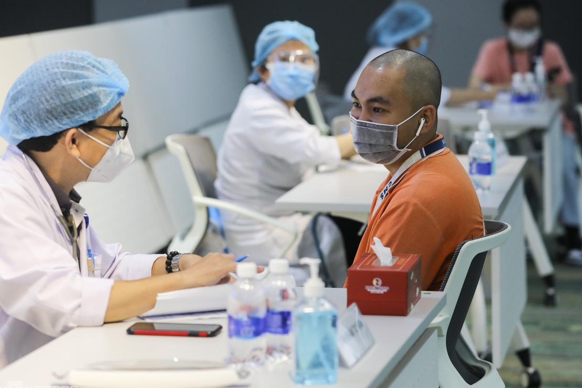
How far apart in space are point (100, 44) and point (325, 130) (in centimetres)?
166

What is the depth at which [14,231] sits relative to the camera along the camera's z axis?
10.2 feet

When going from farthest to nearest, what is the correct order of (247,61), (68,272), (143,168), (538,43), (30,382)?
(247,61) > (538,43) > (143,168) > (68,272) > (30,382)

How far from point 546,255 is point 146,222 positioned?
2.44m

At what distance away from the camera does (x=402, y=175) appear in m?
4.01

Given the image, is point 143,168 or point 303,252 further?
point 143,168

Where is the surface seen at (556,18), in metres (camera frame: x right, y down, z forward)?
(2.36, -1.56, 13.14)

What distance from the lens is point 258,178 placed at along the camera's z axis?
272 inches

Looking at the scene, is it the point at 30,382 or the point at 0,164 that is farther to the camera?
the point at 0,164

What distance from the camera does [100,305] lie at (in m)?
3.14

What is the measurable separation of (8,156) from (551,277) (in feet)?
17.2

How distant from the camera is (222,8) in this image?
13.1 metres

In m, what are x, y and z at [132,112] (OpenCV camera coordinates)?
(-0.96, -0.50, 8.99)

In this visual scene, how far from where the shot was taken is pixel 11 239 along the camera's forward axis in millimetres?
3109

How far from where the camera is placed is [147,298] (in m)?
3.21

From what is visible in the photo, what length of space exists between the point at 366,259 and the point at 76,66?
35.1 inches

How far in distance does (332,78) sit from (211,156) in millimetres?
6879

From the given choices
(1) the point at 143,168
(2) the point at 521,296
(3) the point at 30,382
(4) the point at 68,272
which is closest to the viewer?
(3) the point at 30,382

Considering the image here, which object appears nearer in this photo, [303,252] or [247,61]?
[303,252]

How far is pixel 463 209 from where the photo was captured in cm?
371

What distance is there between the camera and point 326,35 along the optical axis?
1366 centimetres

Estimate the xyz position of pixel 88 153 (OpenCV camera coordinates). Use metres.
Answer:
(-0.49, -0.10, 3.61)

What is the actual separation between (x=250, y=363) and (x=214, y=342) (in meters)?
0.25
